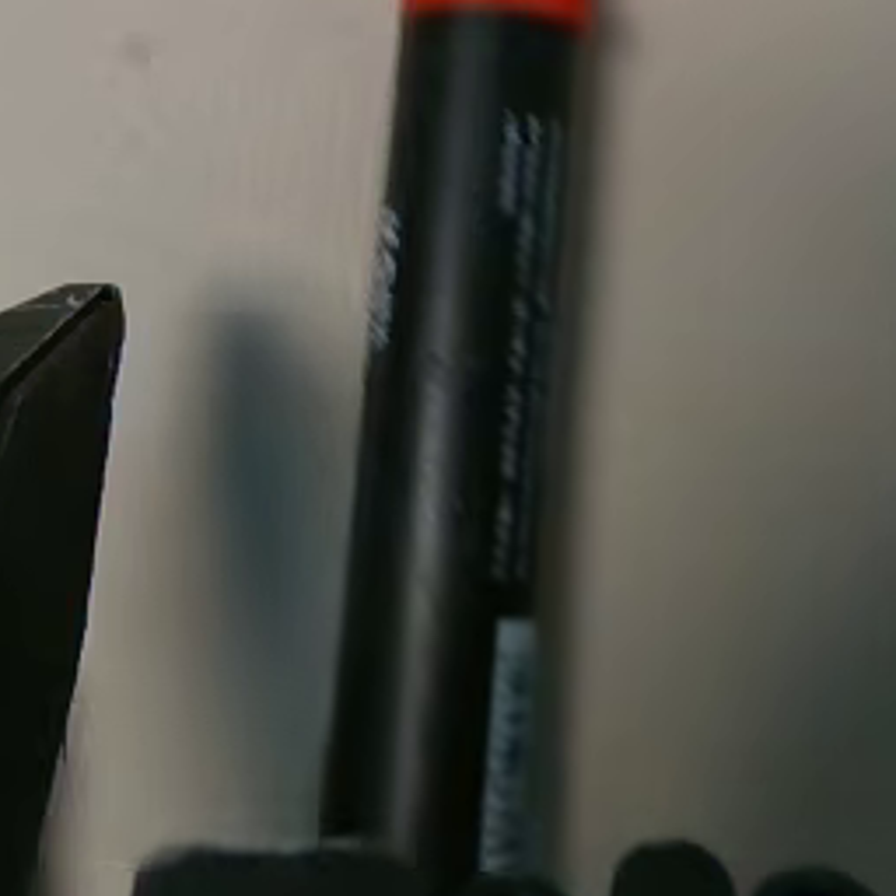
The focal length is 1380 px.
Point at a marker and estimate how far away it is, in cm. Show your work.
Location: (442, 638)
Opposite edges: (374, 291), (555, 304)
Size in the image = sqrt((555 - 374)**2 + (304 - 291)**2) = 181 px
Actual size ~ 1.6 cm
Distance from the camera = focal length * actual size / size in the image = 1380 * 1.6 / 181 = 12.2 cm
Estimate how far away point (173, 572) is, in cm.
13.2
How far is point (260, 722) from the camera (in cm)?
12.9
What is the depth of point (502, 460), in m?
0.119
